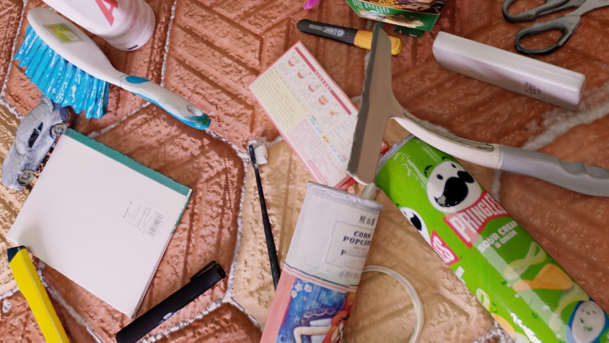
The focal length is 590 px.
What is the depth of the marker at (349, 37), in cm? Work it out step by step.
Edges: (296, 26), (402, 47)
Actual span across the view ~ 11.4 cm
Span in the image = sqrt((402 - 296)**2 + (47 - 26)**2) = 108 px
Depth = focal length * actual span / span in the image = 590 * 11.4 / 108 = 62.3 cm
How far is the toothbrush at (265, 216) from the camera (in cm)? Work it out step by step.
Edges: (252, 144), (277, 283)
Actual span across the view ~ 14.1 cm
Span in the image = sqrt((277 - 252)**2 + (283 - 144)**2) = 141 px
Depth = focal length * actual span / span in the image = 590 * 14.1 / 141 = 59.0 cm
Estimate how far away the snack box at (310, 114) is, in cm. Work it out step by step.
Edges: (269, 66), (354, 181)
Actual span across the view ~ 14.6 cm
Span in the image = sqrt((354 - 269)**2 + (181 - 66)**2) = 143 px
Depth = focal length * actual span / span in the image = 590 * 14.6 / 143 = 60.2 cm
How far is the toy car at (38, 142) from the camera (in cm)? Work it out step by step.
Edges: (59, 104), (4, 185)
Actual span across the view ~ 12.0 cm
Span in the image = sqrt((59 - 4)**2 + (185 - 104)**2) = 98 px
Depth = focal length * actual span / span in the image = 590 * 12.0 / 98 = 72.2 cm
